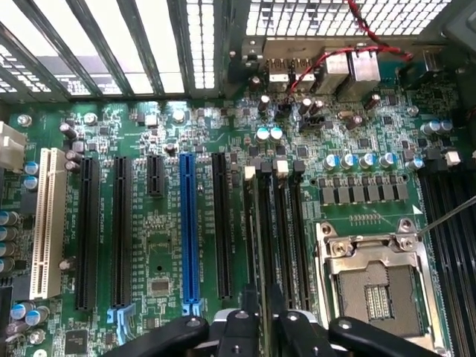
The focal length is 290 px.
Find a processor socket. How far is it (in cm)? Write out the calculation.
Location: (376, 287)
Edges: (317, 290), (432, 284)
Apparent size = √((432 - 317)² + (290 - 284)²) = 115 px
Actual size ≈ 7.6 cm
Depth = focal length · actual size / apparent size = 290 · 7.6 / 115 = 19.2 cm
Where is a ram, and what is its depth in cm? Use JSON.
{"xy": [259, 238], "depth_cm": 17.8}
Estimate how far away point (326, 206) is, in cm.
19.4
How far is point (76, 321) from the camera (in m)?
0.17
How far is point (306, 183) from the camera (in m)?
0.20
